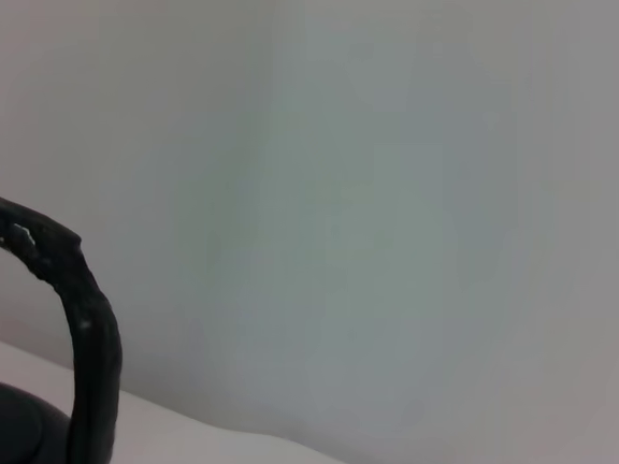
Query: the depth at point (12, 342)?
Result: Approx. 51.9 cm.
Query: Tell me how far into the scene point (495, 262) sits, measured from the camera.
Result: Approx. 39.9 cm.
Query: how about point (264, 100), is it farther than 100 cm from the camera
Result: No.
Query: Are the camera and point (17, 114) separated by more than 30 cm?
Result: Yes.
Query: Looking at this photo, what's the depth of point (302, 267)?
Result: Approx. 43.8 cm.
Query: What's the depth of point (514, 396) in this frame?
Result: Approx. 40.4 cm.
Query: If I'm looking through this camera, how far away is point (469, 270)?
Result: Approx. 40.4 cm.
